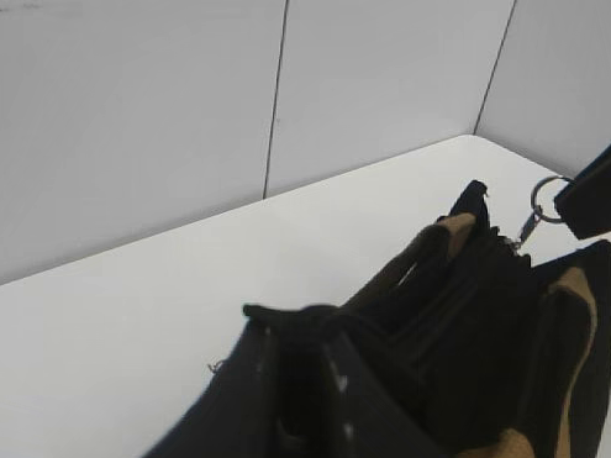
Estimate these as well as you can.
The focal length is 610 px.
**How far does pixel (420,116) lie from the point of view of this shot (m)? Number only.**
0.829

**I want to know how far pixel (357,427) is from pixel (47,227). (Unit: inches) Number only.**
19.4

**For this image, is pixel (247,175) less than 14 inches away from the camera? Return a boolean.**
False

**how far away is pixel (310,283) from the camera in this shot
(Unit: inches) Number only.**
22.8

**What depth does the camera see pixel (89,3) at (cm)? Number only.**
43.7

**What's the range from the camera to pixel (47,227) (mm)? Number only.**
517

